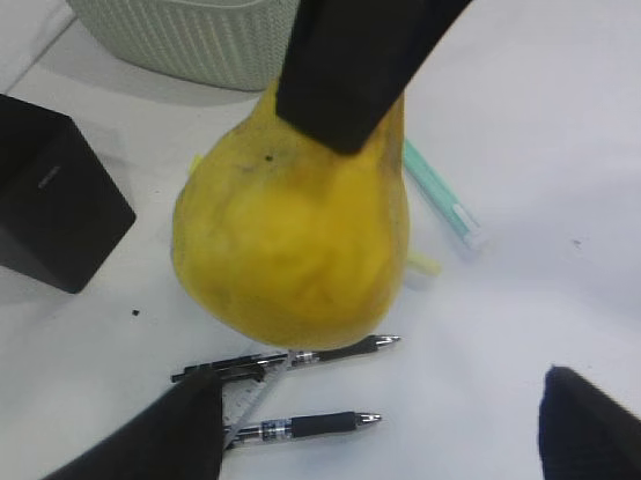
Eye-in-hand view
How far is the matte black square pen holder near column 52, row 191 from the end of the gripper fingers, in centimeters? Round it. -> 30 cm.
